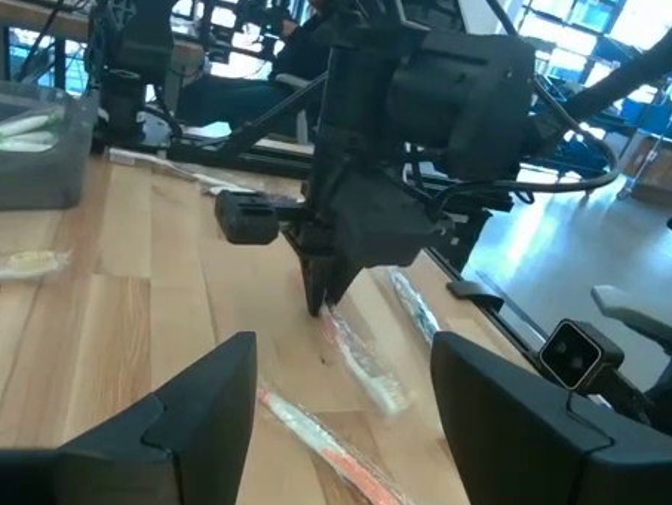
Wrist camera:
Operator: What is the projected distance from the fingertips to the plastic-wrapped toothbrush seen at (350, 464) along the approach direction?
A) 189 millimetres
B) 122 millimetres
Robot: B) 122 millimetres
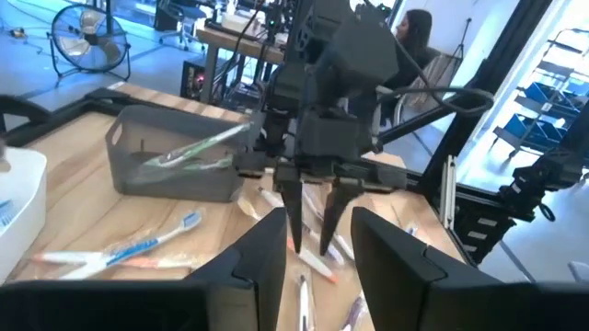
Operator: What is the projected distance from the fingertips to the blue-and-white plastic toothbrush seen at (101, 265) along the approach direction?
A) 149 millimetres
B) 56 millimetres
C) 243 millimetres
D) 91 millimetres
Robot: A) 149 millimetres
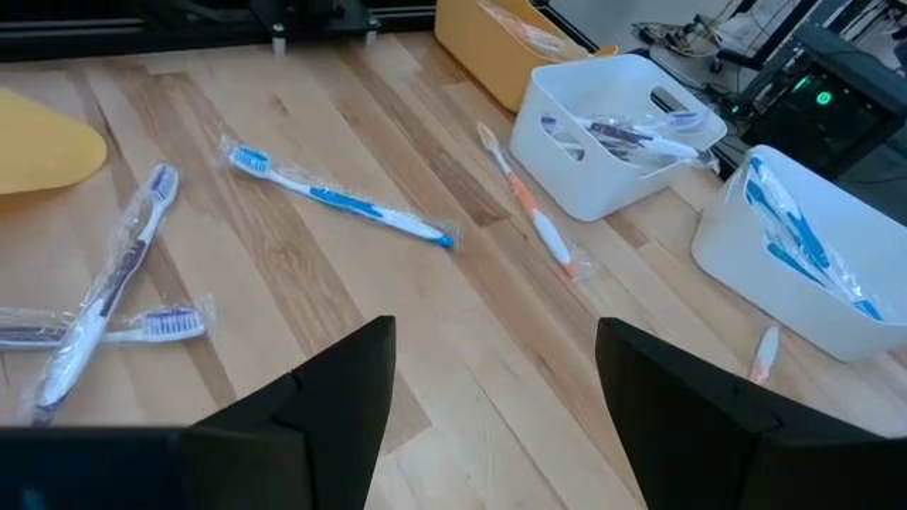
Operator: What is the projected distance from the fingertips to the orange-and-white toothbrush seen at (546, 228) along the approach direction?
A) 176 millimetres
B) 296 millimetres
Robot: B) 296 millimetres
